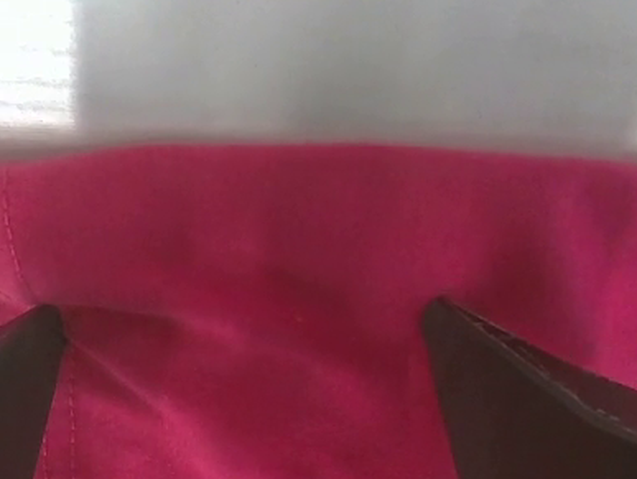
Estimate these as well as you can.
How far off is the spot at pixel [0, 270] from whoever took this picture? around 0.130m
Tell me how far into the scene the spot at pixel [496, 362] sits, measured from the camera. around 0.118m
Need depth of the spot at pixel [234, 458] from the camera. around 0.152m
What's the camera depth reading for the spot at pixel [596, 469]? around 0.087m
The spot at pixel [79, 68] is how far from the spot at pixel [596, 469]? around 0.108m
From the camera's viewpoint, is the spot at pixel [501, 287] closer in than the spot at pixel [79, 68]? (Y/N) N
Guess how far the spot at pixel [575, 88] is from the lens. around 0.125m
